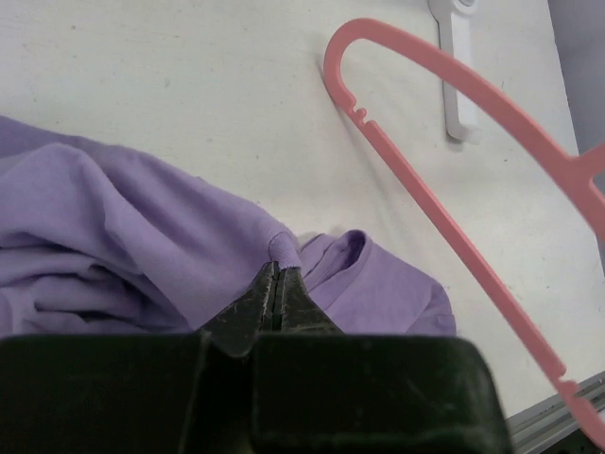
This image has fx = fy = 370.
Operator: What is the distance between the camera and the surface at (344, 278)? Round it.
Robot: roughly 29 cm
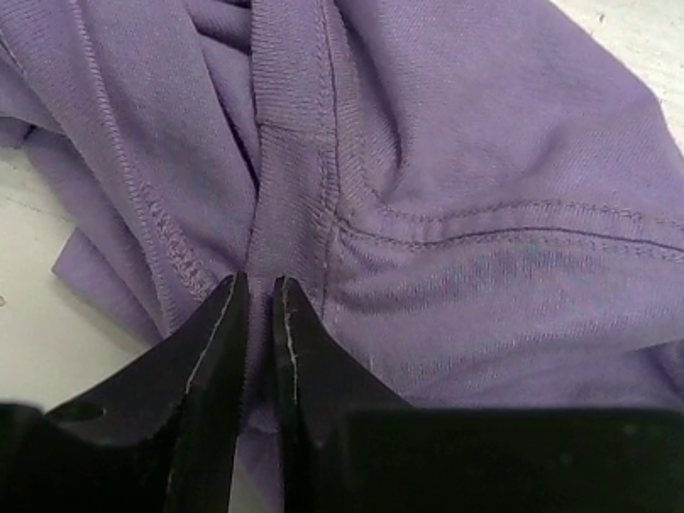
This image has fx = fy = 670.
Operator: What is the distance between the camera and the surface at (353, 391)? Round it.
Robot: roughly 9 cm
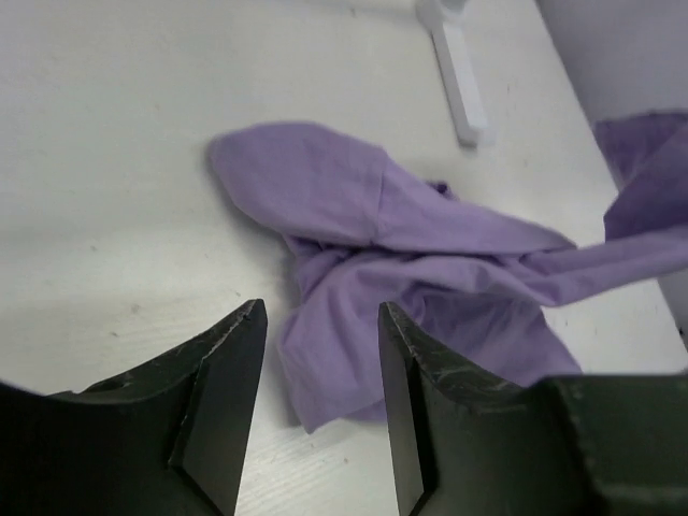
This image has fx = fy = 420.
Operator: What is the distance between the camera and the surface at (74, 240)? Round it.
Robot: roughly 25 cm
